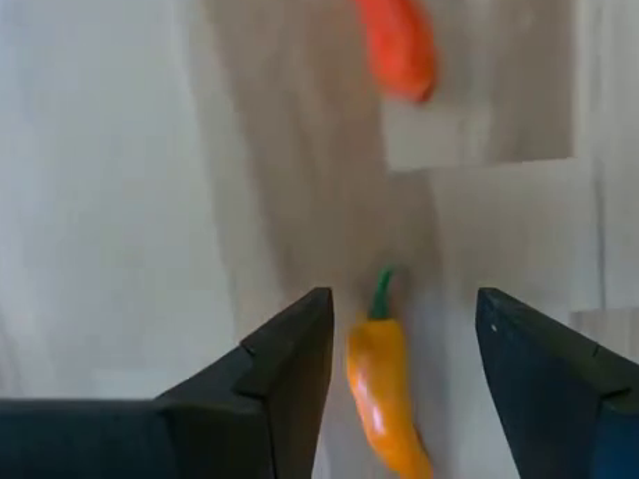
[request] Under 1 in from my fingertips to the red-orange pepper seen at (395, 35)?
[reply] Nope.
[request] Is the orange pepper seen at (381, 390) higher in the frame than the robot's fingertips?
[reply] Nope.
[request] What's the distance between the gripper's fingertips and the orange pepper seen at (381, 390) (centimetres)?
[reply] 2.1
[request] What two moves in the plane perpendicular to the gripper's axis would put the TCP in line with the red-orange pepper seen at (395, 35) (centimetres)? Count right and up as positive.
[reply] -0.5, 6.2
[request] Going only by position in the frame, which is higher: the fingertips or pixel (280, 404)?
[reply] The fingertips.
